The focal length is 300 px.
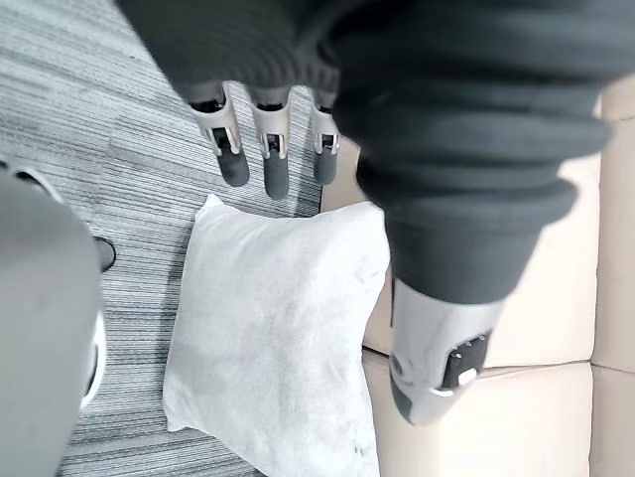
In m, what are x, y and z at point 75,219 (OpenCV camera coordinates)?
(-0.129, -0.014, 0.155)

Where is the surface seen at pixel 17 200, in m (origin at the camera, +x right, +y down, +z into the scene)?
(-0.127, -0.019, 0.123)

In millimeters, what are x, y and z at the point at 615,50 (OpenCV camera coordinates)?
(41, -28, 42)

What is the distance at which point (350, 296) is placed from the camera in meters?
0.379

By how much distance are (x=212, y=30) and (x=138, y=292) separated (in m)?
0.564

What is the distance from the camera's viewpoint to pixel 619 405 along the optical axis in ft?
2.171

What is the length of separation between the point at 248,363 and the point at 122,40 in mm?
591

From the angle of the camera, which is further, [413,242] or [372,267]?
[372,267]

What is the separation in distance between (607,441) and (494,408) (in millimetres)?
517

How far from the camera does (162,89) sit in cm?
55.8

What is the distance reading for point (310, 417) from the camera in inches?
14.82

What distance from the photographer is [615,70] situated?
0.044 m

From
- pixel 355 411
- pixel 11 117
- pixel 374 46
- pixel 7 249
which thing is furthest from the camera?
pixel 11 117

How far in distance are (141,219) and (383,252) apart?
1.409 ft

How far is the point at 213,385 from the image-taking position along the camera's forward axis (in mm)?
446

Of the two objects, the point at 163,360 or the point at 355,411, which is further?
the point at 163,360

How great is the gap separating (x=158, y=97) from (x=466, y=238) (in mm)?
658

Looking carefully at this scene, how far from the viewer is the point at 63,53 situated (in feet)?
1.582

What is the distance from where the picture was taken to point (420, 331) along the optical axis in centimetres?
7.6

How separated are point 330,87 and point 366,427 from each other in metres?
0.400

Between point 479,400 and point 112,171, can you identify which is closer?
point 479,400

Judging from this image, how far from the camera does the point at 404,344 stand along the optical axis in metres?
0.082

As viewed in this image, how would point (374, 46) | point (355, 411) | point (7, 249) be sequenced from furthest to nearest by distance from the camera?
point (355, 411) → point (7, 249) → point (374, 46)
